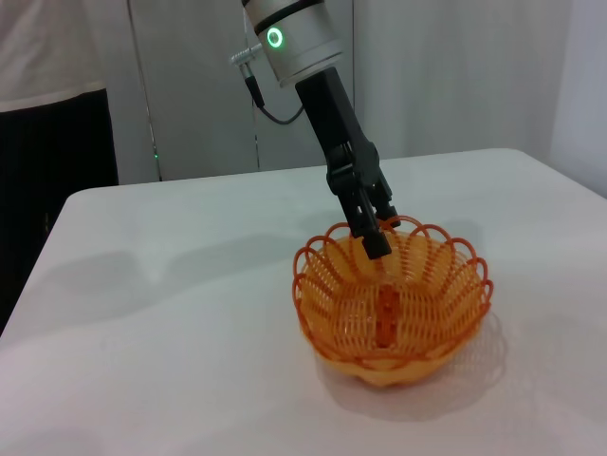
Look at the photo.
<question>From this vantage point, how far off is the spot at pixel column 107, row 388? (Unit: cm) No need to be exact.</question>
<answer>The depth is 39 cm.</answer>
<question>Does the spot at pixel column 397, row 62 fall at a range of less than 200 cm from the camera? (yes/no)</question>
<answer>yes</answer>
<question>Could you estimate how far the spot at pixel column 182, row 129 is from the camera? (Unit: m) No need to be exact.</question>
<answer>Close to 2.02 m.</answer>
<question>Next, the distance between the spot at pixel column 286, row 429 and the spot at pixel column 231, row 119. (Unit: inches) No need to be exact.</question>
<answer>My estimate is 70 in.</answer>
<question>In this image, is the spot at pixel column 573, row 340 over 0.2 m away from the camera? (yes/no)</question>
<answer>yes</answer>
